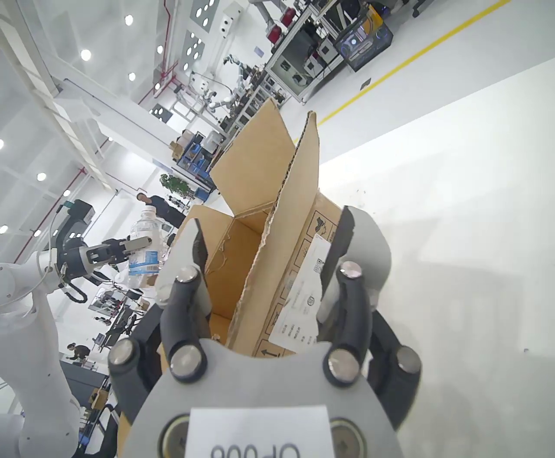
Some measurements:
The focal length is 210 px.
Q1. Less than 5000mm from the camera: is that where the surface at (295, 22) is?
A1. Yes.

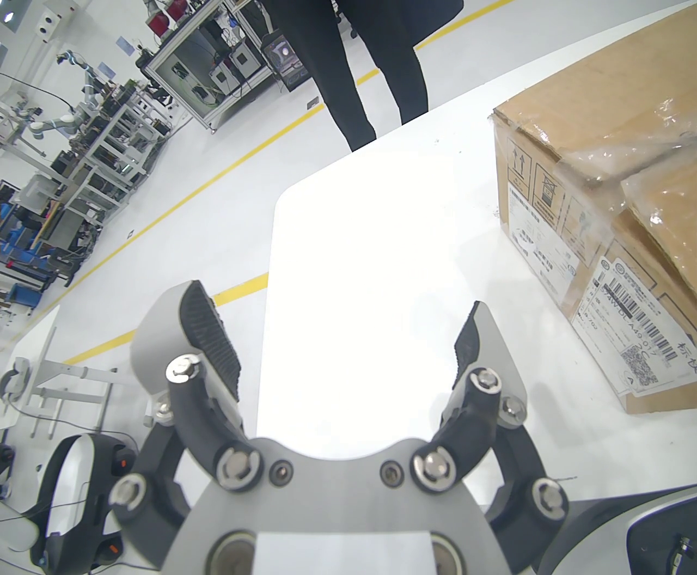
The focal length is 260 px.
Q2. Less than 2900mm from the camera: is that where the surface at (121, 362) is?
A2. Yes.

